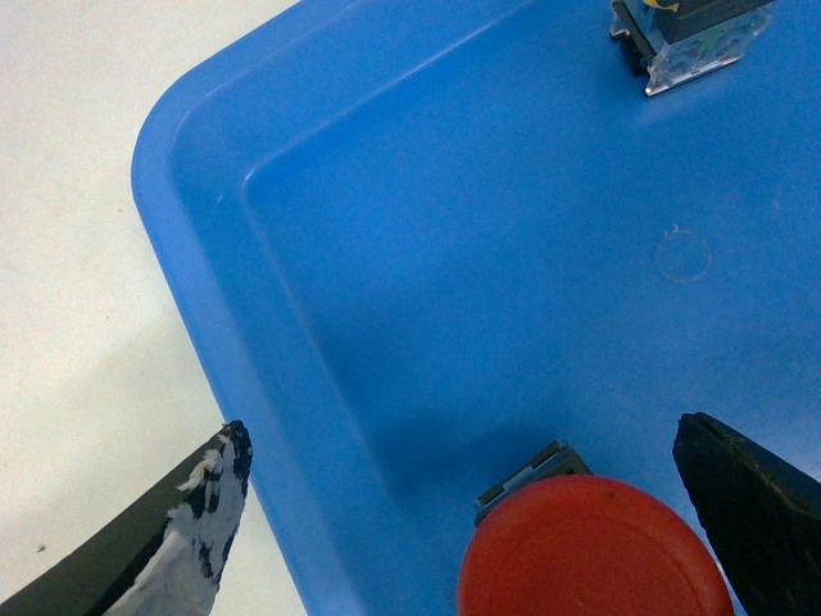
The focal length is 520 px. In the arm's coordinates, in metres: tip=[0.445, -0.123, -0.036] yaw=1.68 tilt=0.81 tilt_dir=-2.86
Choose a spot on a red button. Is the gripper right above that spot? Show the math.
Red button: pixel (585, 548)
Going straight down, the gripper lands at: (486, 444)
Error right in the image ≈ 0.018 m
Error up in the image ≈ -0.016 m
Image right, in the arm's axes = (cos(yaw), sin(yaw)) = (cos(1.68), sin(1.68)) = (-0.109, 0.994)
Image up, in the arm's axes = (-sin(yaw), cos(yaw)) = (-0.994, -0.109)
Move = error right × image right + error up × image up = 0.018 × (-0.109, 0.994) + (-0.016) × (-0.994, -0.109) = (0.014, 0.020) m
Goal = tip + move = (0.445, -0.123) + (0.014, 0.020) = (0.459, -0.103) m
Length of the move = √(0.014² + 0.020²) = 0.024 m
Lined up (within 0.02 m)? 0.024 ≥ 0.02, so no
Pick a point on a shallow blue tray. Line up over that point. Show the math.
Shallow blue tray: pixel (385, 230)
Going straight down, the gripper lands at: (486, 444)
Error right in the image ≈ -0.028 m
Error up in the image ≈ 0.067 m
Image right, in the arm's axes = (cos(yaw), sin(yaw)) = (cos(1.68), sin(1.68)) = (-0.109, 0.994)
Image up, in the arm's axes = (-sin(yaw), cos(yaw)) = (-0.994, -0.109)
Move = error right × image right + error up × image up = -0.028 × (-0.109, 0.994) + 0.067 × (-0.994, -0.109) = (-0.064, -0.035) m
Goal = tip + move = (0.445, -0.123) + (-0.064, -0.035) = (0.381, -0.158) m
Length of the move = √((-0.064)² + (-0.035)²) = 0.073 m
Lined up before the move (within 0.02 m)? 0.073 ≥ 0.02, so no
